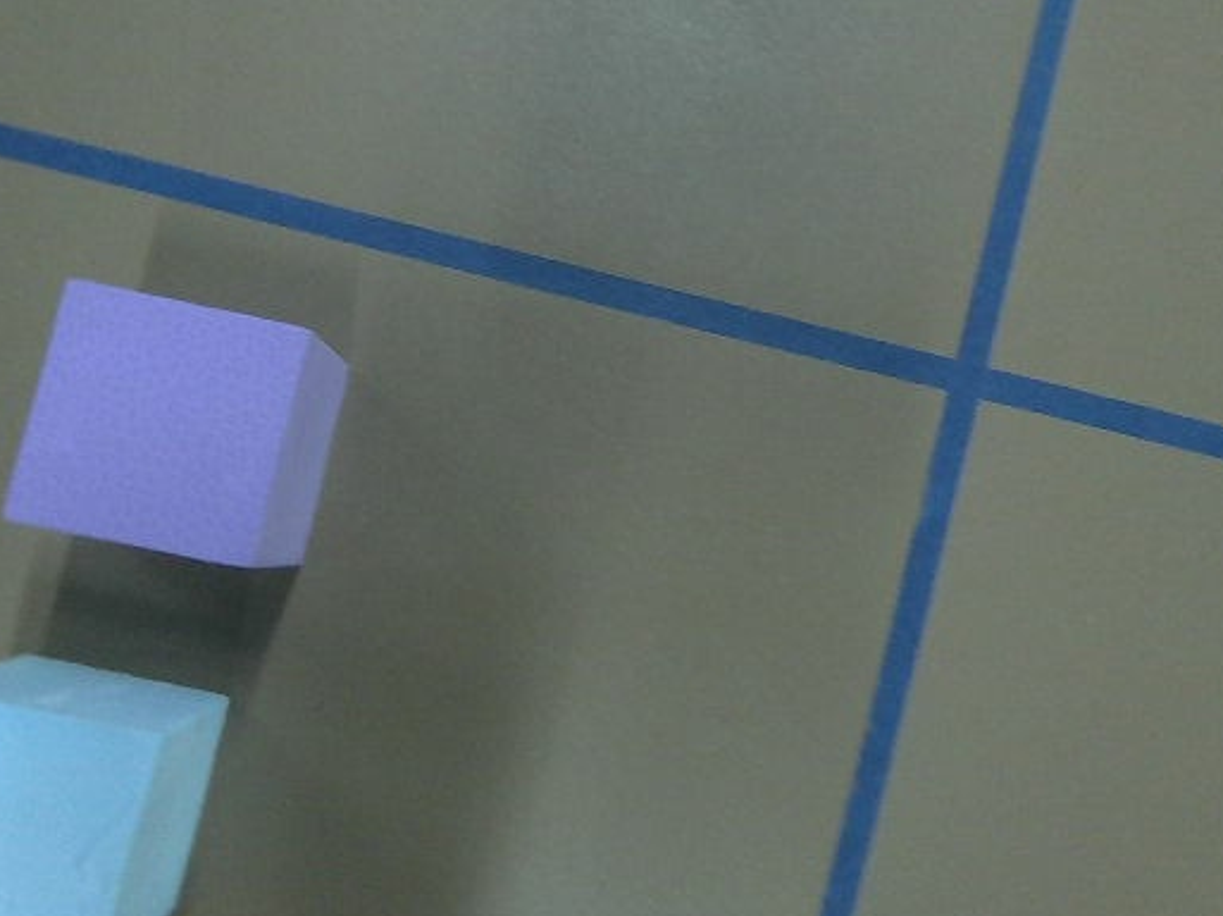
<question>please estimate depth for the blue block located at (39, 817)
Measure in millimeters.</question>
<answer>260 millimeters</answer>
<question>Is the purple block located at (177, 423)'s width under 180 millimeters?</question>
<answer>yes</answer>
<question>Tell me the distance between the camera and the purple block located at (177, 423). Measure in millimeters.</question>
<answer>265 millimeters</answer>
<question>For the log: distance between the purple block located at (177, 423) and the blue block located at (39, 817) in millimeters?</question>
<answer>99 millimeters</answer>
